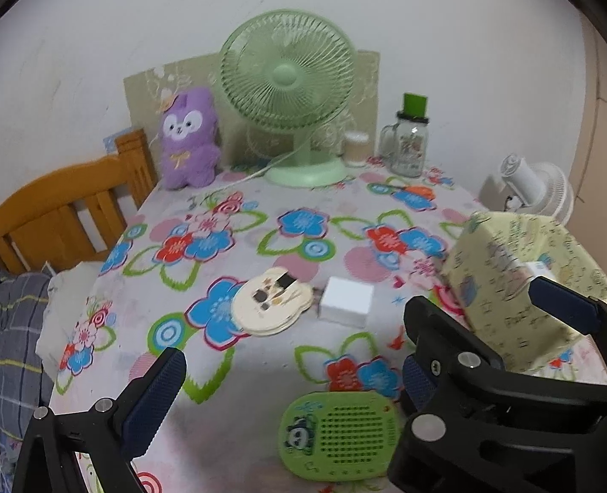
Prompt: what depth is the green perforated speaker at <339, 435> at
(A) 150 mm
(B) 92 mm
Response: A

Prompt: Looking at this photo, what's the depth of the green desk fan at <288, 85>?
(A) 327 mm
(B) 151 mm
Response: A

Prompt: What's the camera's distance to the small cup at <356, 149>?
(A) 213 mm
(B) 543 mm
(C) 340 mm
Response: B

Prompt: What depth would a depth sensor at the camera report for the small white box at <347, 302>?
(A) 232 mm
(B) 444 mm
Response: A

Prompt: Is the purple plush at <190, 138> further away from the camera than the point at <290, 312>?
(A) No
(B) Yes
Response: B

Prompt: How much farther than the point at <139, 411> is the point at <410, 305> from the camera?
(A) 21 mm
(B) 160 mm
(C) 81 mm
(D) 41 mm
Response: D

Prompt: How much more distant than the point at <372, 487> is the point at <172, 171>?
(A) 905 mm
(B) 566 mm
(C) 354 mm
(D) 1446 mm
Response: C

